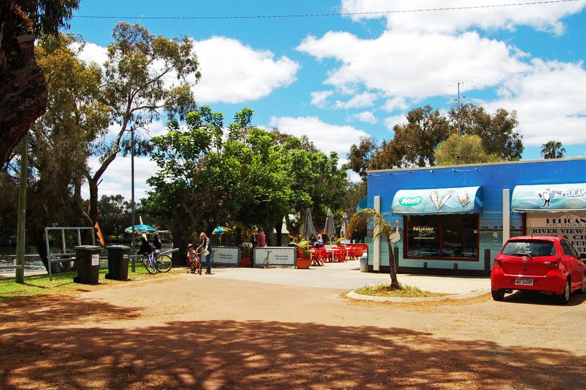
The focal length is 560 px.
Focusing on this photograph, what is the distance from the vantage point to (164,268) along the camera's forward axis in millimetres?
21039

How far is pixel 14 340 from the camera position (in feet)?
25.2

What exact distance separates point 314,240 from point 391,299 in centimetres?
1844

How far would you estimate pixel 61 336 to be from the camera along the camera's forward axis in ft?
26.0

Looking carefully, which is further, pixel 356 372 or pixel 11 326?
pixel 11 326

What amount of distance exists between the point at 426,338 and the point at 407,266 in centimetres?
1334

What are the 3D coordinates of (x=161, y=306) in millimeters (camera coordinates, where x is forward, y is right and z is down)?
(12070, -2867, 2422)

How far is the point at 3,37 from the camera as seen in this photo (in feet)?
12.1

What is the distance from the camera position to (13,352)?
6756mm

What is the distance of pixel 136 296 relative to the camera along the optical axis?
13.9 meters

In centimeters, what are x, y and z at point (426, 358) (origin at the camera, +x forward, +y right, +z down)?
(644, 154, 188)

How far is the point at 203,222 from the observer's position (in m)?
26.0

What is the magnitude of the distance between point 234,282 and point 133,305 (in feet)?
18.5

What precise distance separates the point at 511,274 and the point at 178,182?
53.4 ft

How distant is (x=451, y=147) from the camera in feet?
145

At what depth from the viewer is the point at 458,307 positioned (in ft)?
39.6

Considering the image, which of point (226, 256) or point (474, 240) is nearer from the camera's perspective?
point (474, 240)

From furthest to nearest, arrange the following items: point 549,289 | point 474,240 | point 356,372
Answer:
point 474,240
point 549,289
point 356,372

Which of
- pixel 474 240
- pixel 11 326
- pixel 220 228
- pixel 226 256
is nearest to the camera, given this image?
pixel 11 326

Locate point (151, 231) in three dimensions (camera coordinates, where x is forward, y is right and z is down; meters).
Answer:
(38.51, -9.81, 2.52)

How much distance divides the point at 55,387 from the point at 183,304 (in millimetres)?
7435

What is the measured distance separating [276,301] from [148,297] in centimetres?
323

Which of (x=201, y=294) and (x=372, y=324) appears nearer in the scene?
(x=372, y=324)
